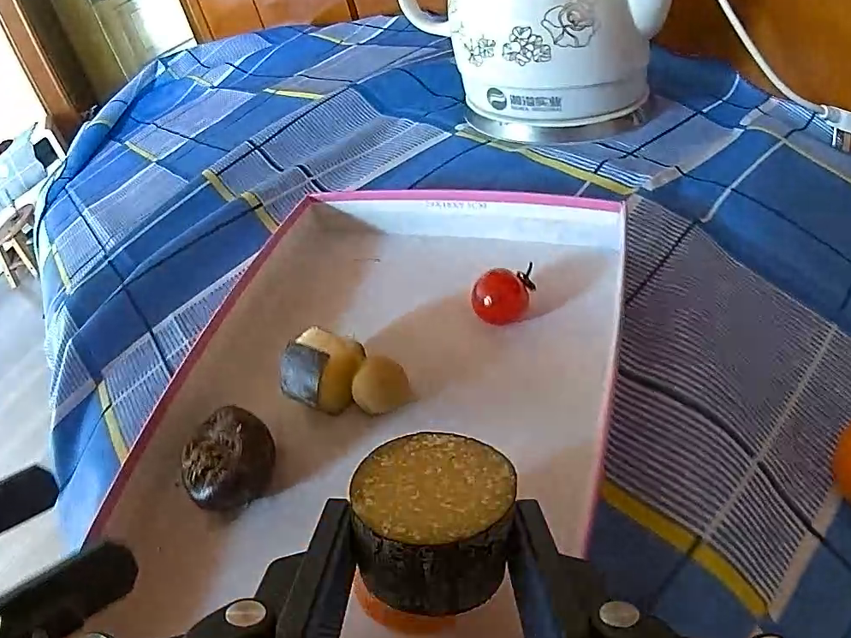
<question>For grasp planning purposes, which is wider in reality, the cherry tomato near 501,290 or the dark fruit near 229,453?
[1] the cherry tomato [2] the dark fruit</question>
<answer>2</answer>
<question>If the dark fruit near 229,453 stays put, does the cut stub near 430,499 need a nudge closer to the camera or farther from the camera to meet it?
[1] farther [2] closer</question>
<answer>1</answer>
<question>which direction does the cherry tomato near 501,290 need to be dragged to reach the dark fruit near 229,453, right or left?
[1] left [2] right</question>
<answer>1</answer>
